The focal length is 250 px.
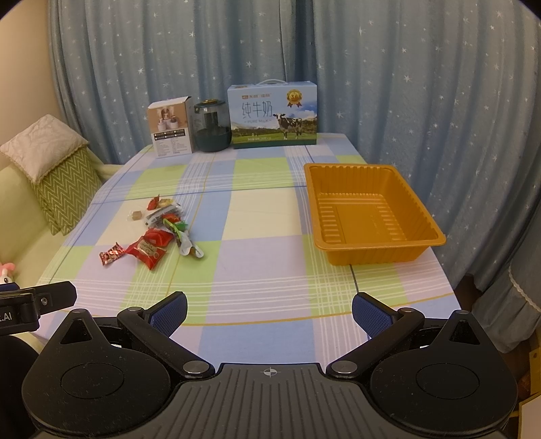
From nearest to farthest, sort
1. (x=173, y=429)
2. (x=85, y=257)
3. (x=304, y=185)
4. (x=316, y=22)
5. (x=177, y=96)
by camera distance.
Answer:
(x=173, y=429) < (x=85, y=257) < (x=304, y=185) < (x=316, y=22) < (x=177, y=96)

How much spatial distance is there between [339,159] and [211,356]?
619mm

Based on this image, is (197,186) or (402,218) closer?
(402,218)

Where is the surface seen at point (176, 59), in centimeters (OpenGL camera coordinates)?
(-41.5, 77.3, -87.8)

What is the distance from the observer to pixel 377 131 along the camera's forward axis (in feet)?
2.89

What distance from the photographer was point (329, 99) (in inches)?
33.28

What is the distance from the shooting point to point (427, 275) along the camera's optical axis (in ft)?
1.19

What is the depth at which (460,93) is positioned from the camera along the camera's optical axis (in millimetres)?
672

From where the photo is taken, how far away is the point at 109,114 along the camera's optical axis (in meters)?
1.13

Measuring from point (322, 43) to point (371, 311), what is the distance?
923 millimetres

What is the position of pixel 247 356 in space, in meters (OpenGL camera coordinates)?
(-0.029, -0.153, -0.289)

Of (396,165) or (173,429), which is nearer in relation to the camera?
(173,429)

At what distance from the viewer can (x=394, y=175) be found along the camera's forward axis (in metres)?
0.50

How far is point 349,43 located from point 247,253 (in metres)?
0.83

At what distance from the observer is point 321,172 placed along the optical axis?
21.13 inches

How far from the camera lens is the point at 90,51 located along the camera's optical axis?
2.834 feet

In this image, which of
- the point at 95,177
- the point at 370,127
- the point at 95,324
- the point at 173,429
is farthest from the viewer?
the point at 95,177

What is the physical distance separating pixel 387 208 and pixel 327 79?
1.905 feet

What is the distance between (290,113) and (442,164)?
73.3cm

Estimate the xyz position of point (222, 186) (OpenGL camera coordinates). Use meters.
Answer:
(-0.116, 0.115, -0.605)

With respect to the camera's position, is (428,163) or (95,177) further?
(95,177)

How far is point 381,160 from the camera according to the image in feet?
3.15

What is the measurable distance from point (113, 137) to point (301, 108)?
116.0 cm
